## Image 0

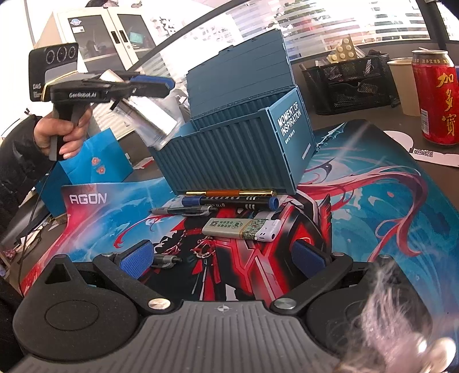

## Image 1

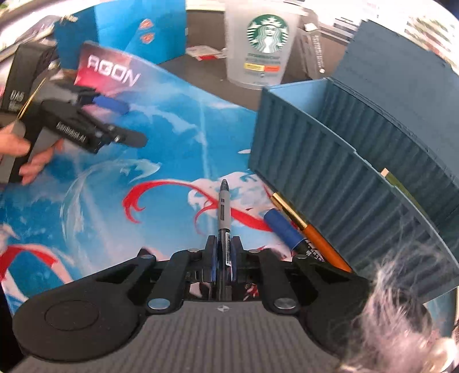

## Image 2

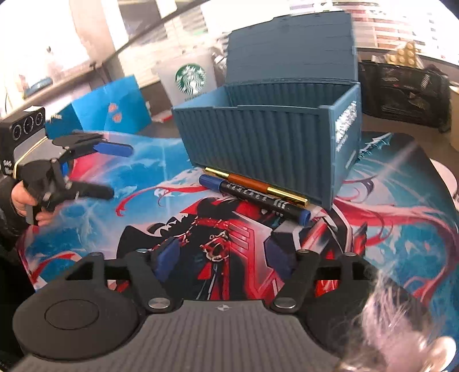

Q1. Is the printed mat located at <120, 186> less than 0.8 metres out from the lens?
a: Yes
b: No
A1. a

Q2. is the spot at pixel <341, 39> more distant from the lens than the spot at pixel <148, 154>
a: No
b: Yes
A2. a

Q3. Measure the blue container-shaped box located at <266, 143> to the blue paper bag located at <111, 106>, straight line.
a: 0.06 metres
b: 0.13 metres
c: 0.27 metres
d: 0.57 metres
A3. d

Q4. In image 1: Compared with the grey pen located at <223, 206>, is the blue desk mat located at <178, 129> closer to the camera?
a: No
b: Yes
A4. a

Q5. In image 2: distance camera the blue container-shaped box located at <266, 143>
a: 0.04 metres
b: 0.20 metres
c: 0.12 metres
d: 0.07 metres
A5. b

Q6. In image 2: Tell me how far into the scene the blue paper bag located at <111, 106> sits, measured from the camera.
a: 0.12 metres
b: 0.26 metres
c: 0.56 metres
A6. c

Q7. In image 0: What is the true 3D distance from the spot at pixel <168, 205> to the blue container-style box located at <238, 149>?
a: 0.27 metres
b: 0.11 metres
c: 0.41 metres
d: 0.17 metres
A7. d

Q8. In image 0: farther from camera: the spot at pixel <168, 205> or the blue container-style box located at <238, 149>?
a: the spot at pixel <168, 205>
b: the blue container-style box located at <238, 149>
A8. a

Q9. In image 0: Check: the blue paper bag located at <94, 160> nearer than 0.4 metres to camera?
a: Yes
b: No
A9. b

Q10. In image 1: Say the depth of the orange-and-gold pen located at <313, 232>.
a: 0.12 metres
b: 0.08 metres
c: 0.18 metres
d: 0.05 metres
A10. c

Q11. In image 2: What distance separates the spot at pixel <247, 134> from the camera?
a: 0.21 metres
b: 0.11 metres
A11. a

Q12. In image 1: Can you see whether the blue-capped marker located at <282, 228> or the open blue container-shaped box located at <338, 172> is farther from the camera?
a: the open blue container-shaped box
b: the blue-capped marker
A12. b

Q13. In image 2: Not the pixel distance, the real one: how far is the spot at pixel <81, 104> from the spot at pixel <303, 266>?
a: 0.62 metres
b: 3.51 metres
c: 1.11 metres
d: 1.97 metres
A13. a

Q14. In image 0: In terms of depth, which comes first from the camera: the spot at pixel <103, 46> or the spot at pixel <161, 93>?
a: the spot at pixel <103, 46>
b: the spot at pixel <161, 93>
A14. b

